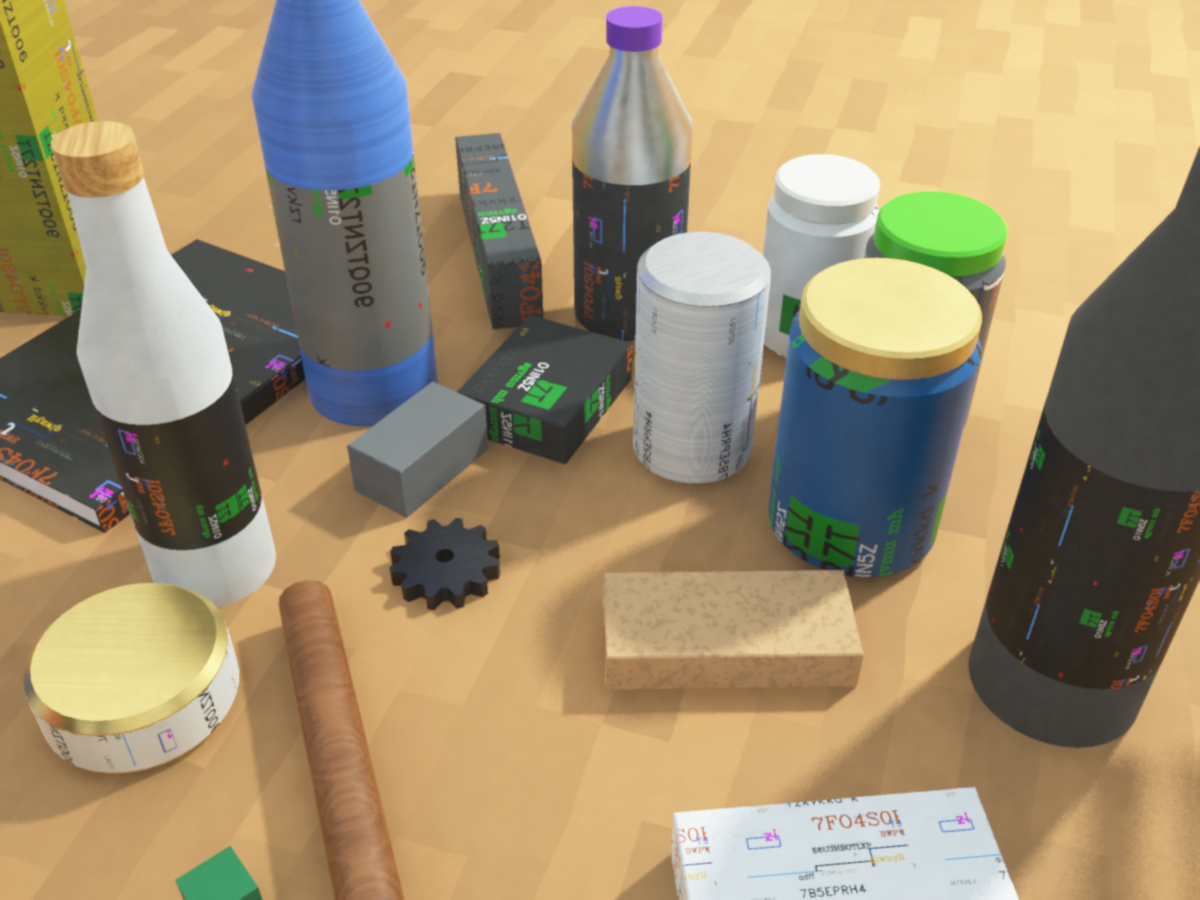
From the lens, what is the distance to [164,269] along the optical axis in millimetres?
499

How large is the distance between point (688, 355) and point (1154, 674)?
25.2cm

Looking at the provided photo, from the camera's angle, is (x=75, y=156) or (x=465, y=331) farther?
(x=465, y=331)

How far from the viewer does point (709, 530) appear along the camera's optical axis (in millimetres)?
635

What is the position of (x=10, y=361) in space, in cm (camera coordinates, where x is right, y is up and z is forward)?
(-34.6, 5.2, 71.9)

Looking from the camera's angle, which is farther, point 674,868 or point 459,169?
point 459,169

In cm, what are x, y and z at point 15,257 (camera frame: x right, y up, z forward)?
(-36.2, 11.9, 75.9)

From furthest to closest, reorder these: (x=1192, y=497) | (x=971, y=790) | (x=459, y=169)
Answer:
(x=459, y=169) > (x=971, y=790) > (x=1192, y=497)

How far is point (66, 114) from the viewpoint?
0.734m

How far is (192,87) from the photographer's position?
41.40 inches

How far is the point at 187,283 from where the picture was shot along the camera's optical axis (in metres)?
0.514

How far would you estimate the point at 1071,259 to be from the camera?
83.9 cm

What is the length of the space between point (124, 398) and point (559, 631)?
0.221m

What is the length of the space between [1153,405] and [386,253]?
0.381 metres

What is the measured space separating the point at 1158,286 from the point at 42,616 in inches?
19.98

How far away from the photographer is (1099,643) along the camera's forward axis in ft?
1.604

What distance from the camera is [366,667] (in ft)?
1.856
